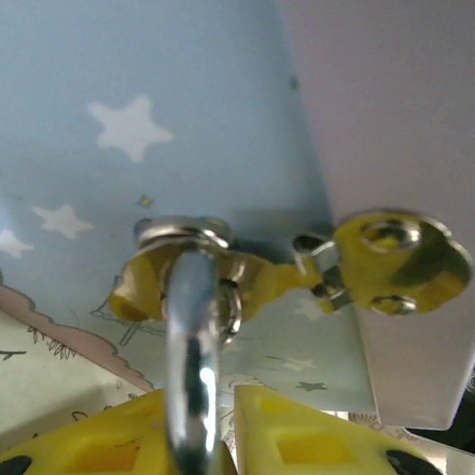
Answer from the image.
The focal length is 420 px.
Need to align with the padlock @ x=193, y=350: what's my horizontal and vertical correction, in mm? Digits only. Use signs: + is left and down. [2, -39]
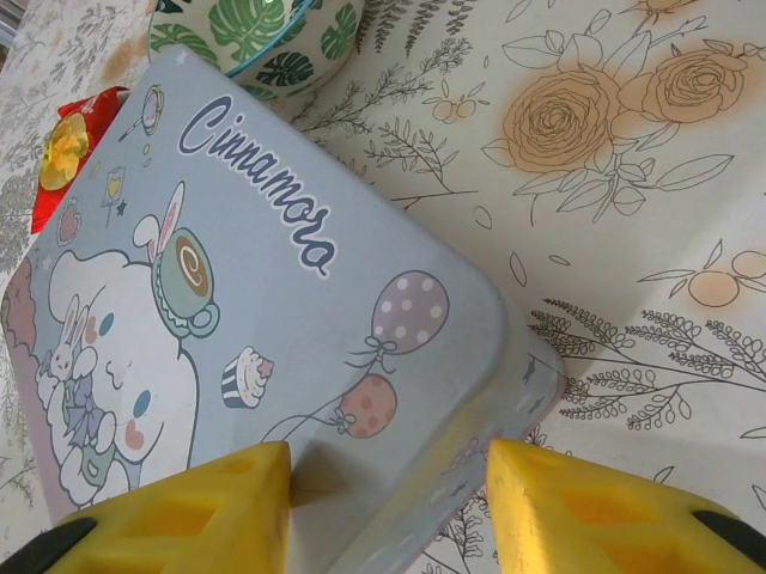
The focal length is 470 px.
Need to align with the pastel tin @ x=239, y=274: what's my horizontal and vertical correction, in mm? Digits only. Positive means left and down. [37, -25]
